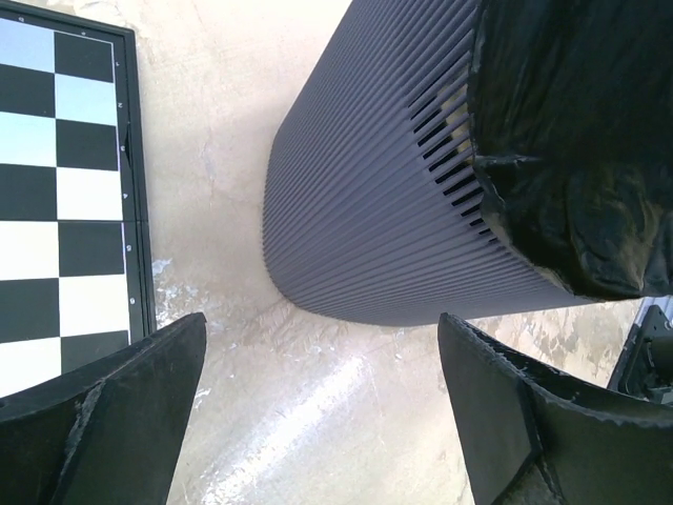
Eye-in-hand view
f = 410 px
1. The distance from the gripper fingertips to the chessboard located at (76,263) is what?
Distance from the claw tips to the chessboard is estimated at 186 mm.
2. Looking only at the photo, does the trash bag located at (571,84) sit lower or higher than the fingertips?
The trash bag located at (571,84) is higher in the photo.
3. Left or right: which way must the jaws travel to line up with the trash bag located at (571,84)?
Horizontally, the trash bag is offset from the gripper to the right.
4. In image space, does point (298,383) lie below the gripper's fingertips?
Yes.
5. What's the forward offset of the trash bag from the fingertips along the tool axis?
The forward offset of the trash bag from the gripper's fingertips along the approach axis is 42 mm.
